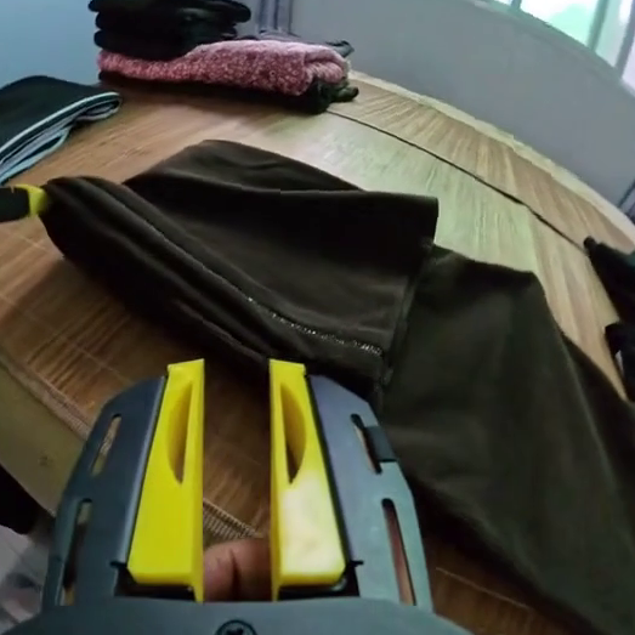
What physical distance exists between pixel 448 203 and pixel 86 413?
613mm

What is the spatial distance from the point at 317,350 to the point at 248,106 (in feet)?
2.378

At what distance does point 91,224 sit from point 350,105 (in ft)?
2.937

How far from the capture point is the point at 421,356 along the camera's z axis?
28.5cm

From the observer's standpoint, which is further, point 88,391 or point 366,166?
point 366,166

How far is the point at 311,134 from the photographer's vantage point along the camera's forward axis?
652 mm

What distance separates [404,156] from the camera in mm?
691

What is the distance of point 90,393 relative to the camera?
0.208 meters

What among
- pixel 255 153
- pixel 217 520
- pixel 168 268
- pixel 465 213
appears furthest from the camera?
pixel 465 213

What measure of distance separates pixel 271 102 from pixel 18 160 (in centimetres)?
56.2

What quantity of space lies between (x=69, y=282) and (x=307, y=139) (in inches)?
20.43

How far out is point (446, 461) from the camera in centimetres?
23.1

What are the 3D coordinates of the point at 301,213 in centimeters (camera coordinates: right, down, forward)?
(-1.3, -10.0, 32.6)

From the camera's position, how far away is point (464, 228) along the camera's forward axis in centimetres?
53.1

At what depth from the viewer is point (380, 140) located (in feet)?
2.371

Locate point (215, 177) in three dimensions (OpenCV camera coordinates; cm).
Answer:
(-10.3, -15.4, 34.6)

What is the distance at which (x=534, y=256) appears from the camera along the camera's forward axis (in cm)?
56.2

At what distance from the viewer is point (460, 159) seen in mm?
805

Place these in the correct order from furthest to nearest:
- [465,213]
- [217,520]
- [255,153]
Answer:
1. [465,213]
2. [255,153]
3. [217,520]

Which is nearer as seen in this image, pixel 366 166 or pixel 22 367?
pixel 22 367

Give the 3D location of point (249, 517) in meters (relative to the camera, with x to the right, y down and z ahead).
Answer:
(-0.039, 0.125, 0.186)

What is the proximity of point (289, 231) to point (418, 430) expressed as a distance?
8.21 inches

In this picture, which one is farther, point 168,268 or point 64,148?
point 64,148
